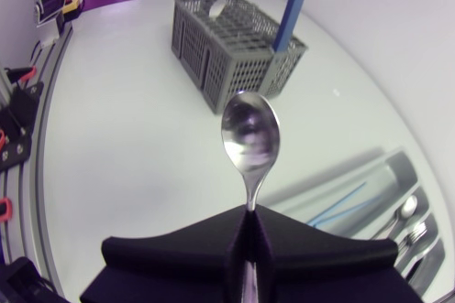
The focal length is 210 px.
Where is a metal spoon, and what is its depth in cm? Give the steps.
Pixel: (249, 126)
Endpoints: (229, 157), (279, 140)
Size in the image = sqrt((279 - 229)^2 + (157 - 140)^2) = 53 px
Real size ≈ 2.7 cm
Distance = focal length * real size / size in the image = 210 * 2.7 / 53 = 10.7 cm
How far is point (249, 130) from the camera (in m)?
0.10
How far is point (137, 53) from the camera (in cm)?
34.6
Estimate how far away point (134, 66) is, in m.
0.33
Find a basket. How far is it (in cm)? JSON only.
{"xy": [221, 45], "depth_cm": 23.4}
